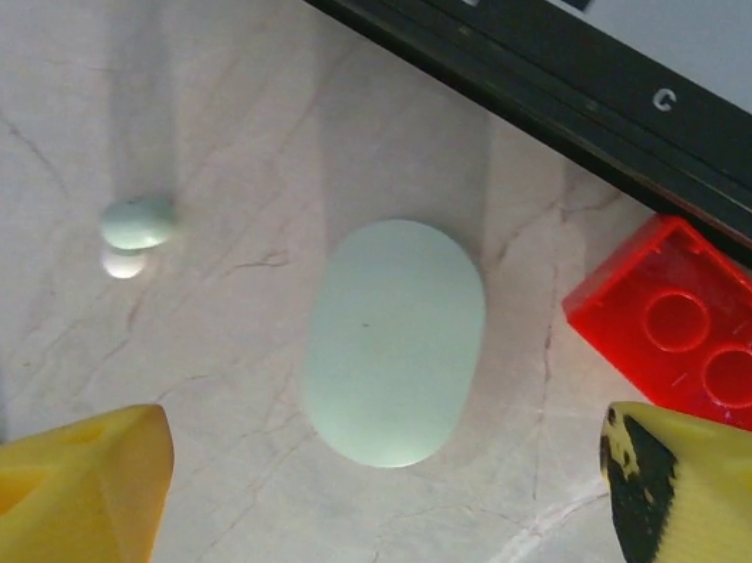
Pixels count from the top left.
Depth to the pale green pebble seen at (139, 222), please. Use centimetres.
Approx. 16 centimetres.

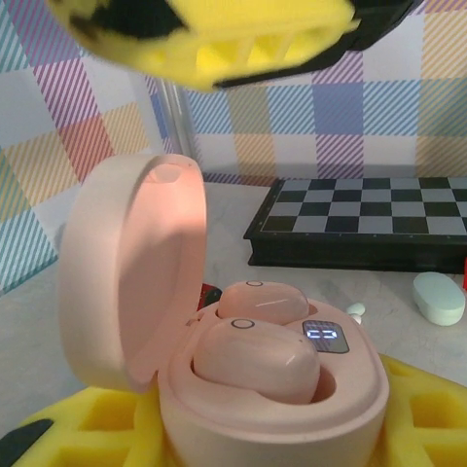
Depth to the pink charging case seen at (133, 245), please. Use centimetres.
Approx. 7 centimetres.

